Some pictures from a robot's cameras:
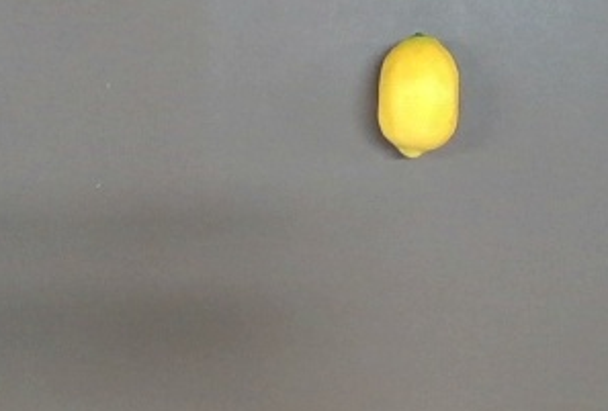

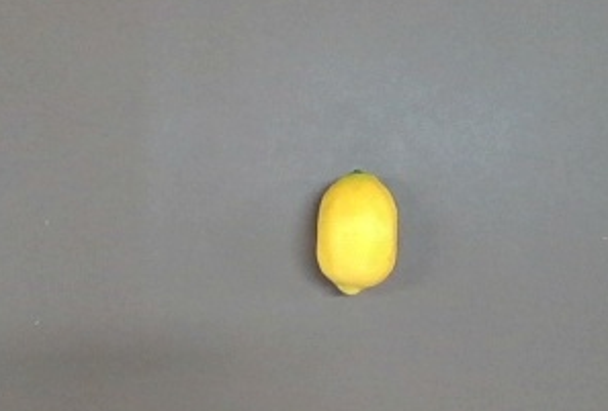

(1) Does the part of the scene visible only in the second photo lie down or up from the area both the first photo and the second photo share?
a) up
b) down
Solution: a
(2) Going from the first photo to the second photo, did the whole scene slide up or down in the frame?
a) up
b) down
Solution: b
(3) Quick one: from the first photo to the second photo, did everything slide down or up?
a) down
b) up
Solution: a
